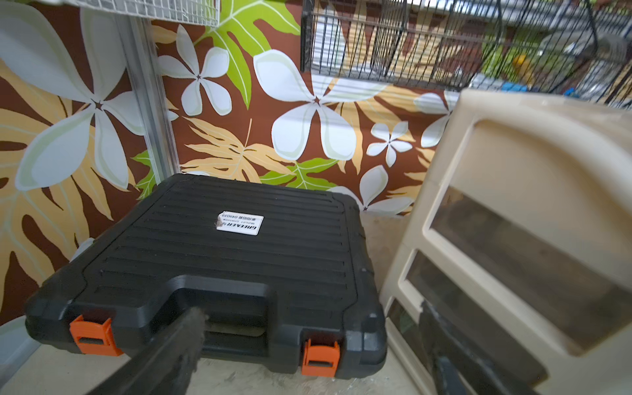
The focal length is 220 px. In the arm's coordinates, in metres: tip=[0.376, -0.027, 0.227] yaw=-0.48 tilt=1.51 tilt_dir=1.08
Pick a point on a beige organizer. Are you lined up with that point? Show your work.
Beige organizer: pixel (514, 252)
Going straight down, the gripper lands: below the picture
Error right in the picture: about 0.157 m
Error up in the picture: about 0.067 m
Picture right, in the arm's axes = (cos(yaw), sin(yaw)) = (cos(-0.48), sin(-0.48)) = (0.887, -0.462)
Picture up, in the arm's axes = (-sin(yaw), cos(yaw)) = (0.462, 0.887)
Move = error right * picture right + error up * picture up = 0.157 * (0.887, -0.462) + 0.067 * (0.462, 0.887) = (0.170, -0.013) m
New position = tip + move = (0.376, -0.027) + (0.170, -0.013) = (0.546, -0.040) m
Distance to move = sqrt(0.170^2 + (-0.013)^2) = 0.170 m
Lined up (within 0.02 m)? 0.170 >= 0.02, so no
